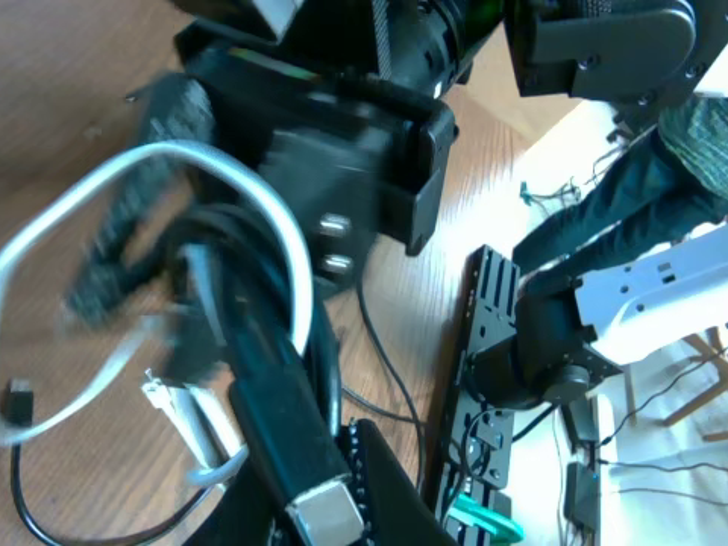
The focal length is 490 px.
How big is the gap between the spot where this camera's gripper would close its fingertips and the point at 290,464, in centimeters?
2.5

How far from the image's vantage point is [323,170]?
132 mm

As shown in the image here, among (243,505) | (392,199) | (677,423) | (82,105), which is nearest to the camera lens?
(243,505)

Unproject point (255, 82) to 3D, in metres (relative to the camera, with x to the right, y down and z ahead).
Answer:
(-0.033, -0.058, 0.147)

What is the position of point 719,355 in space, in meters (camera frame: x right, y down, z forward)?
(1.500, 0.351, 2.198)

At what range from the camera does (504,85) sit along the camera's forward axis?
2.850 ft

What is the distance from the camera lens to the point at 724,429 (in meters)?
2.498

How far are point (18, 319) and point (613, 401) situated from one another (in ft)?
7.564

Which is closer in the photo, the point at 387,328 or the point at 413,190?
the point at 413,190

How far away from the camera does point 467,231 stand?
2.246ft

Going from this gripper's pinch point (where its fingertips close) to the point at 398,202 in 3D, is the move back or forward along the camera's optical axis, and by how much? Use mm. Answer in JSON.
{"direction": "forward", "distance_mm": 60}

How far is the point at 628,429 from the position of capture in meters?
2.127

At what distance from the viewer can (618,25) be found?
17.2cm

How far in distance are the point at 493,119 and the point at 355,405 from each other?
643mm

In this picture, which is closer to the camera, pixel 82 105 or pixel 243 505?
pixel 243 505

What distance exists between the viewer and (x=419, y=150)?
0.477 feet

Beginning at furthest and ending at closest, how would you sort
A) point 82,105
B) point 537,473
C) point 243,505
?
point 537,473 → point 82,105 → point 243,505

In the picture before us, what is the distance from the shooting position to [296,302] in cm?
9.6

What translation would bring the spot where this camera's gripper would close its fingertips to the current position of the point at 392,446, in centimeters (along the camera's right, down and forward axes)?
(3.4, 12.5, 35.8)

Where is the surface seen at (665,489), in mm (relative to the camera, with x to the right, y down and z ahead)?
(1164, 841, 1997)

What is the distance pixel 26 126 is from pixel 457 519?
1.684ft

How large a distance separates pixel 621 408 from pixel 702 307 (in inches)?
81.93

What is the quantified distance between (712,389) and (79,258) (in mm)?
2584

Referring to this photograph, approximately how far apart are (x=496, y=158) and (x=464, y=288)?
0.309m

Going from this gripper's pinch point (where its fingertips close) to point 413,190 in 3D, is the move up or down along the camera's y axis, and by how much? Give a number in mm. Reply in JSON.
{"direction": "up", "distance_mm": 59}

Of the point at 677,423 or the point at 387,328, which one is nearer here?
the point at 387,328

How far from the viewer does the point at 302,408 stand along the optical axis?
3.01 inches
